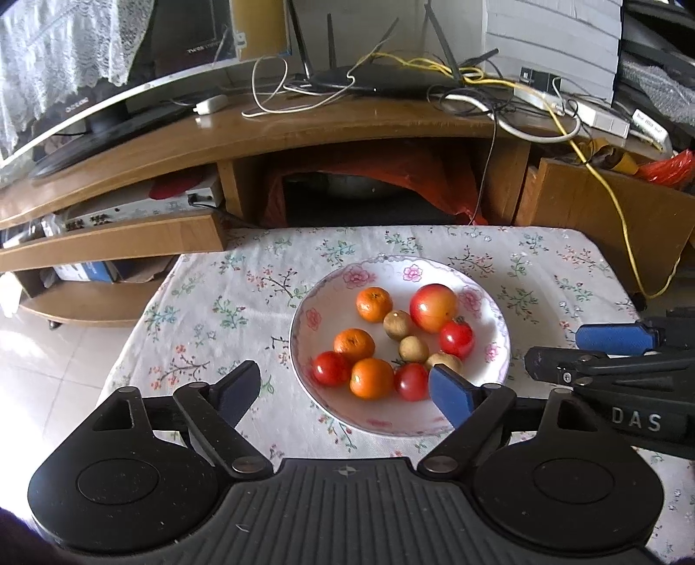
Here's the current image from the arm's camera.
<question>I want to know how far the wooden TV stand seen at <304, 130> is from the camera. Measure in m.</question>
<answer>0.311 metres</answer>
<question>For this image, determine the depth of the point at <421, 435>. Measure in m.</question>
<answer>0.188 metres</answer>
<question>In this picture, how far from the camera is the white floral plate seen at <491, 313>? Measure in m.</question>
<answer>0.259 metres</answer>
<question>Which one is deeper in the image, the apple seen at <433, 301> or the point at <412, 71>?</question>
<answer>the point at <412, 71></answer>
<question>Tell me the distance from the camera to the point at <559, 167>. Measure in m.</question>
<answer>0.318 metres</answer>
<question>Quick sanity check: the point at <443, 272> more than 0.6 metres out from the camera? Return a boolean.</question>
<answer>false</answer>
